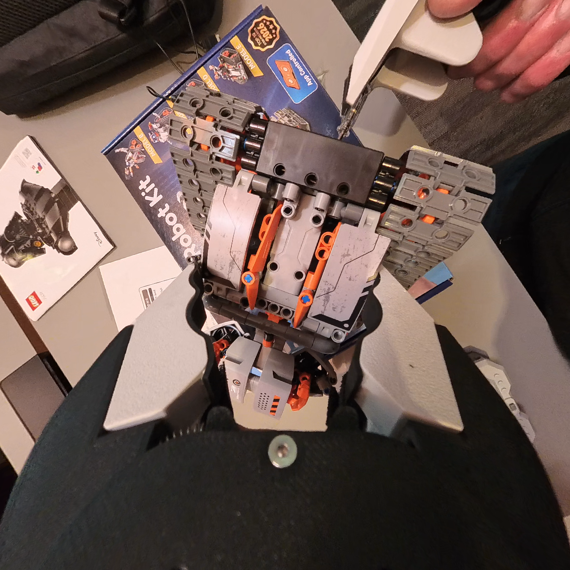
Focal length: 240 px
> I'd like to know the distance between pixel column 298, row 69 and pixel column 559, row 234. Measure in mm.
306mm
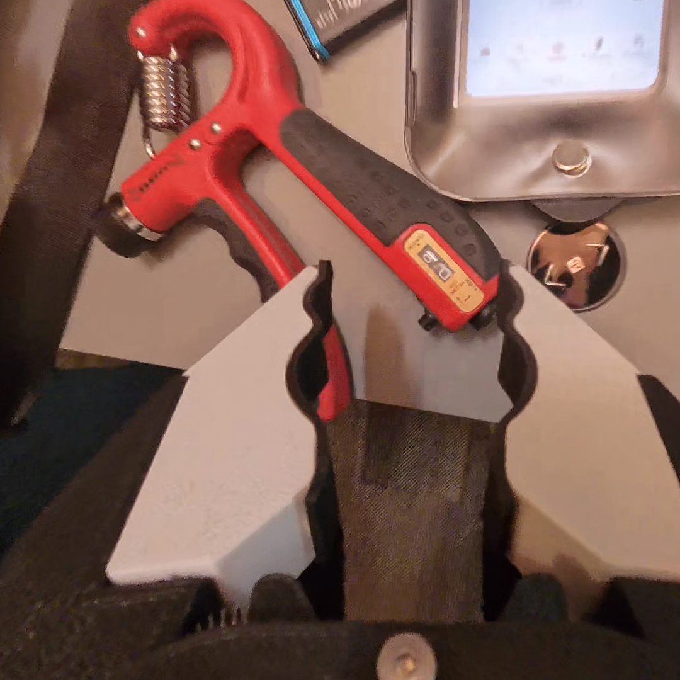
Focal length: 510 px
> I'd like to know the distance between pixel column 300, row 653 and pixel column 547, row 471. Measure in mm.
41mm
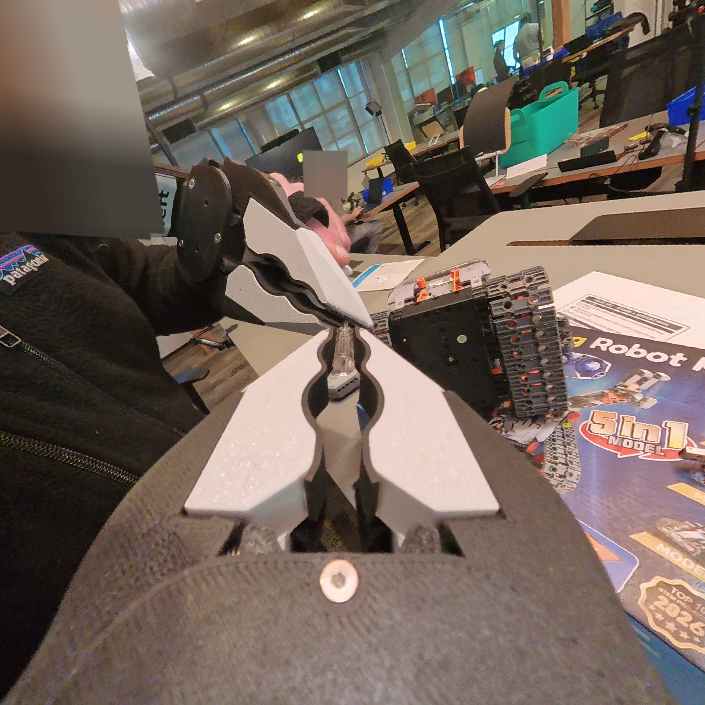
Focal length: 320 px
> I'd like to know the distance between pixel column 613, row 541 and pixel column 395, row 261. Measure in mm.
1215mm
